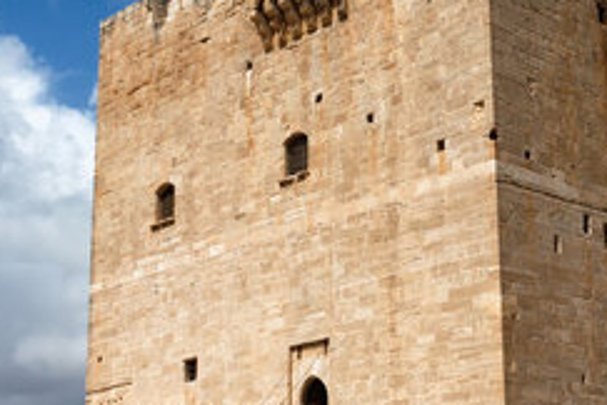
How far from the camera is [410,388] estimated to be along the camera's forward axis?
17.6 metres

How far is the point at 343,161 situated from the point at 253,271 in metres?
2.43

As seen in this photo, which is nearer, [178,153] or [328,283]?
[328,283]

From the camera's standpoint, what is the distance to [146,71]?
24.2 meters

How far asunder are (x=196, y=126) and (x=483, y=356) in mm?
8054

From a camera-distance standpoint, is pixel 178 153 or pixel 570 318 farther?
pixel 178 153

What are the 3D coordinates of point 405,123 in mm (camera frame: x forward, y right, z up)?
(18754, 1486, 1146)

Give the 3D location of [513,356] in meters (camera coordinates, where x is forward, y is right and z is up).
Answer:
(16.54, 2.71, -1.99)

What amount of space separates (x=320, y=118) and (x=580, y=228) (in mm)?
4557

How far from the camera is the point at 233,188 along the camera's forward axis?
21.5 meters

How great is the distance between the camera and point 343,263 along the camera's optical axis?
19125mm

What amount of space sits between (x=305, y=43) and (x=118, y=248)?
18.0 ft

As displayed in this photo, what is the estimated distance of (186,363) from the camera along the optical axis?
21.5m

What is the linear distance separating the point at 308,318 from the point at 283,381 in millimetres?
1012

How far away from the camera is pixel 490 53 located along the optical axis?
58.1 ft

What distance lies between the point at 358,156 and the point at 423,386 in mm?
3847

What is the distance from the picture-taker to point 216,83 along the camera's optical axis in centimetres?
2248

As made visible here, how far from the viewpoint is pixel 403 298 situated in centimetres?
1803

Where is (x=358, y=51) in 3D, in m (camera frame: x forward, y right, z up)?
(19.90, 0.85, 2.32)

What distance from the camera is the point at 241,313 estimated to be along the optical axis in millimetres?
20645
